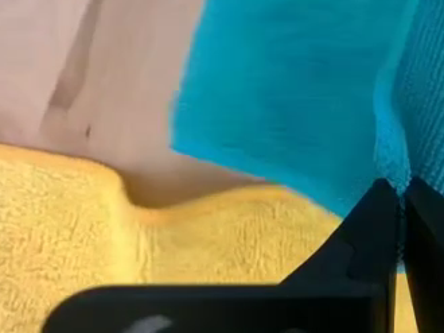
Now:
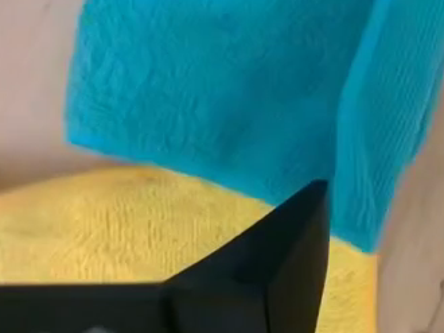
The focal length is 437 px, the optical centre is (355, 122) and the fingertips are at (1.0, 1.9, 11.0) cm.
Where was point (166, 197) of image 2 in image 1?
[295, 216]
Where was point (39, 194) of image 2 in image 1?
[196, 208]
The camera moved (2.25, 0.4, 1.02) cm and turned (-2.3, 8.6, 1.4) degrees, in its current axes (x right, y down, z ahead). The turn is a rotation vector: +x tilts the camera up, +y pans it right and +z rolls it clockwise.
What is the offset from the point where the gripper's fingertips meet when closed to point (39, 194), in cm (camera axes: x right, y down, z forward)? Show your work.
Match in image 1: (196, 208)
Lens distortion: small
With the camera's turn undone = (196, 208) rotated by (2.3, -8.6, -1.4) degrees = (121, 200)
Parallax in x = 121 - 39 = 82 px
Pixels from centre = 121 - 355 = -234 px
Depth = (focal length · move right - pixels from centre · move ahead) / parallax = (437 · 2.25 - (-234) · 1.02) / 82 = (983.25 - (-238.68)) / 82 = 1221.93 / 82 = 14.9 cm
Right of the camera = (x - centre x) · depth / focal length = (39 - 355) · 14.9 / 437 = -10.8 cm
Down from the camera = (y - centre y) · depth / focal length = (194 - 122) · 14.9 / 437 = 2.5 cm
From the fingertips = (right, down, depth) - fingertips = (-10.8, 2.5, 14.9) - (1.0, 1.9, 11.0) = (-11.8, 0.6, 3.9) cm
If I closed now, would that point be between the fingertips? no
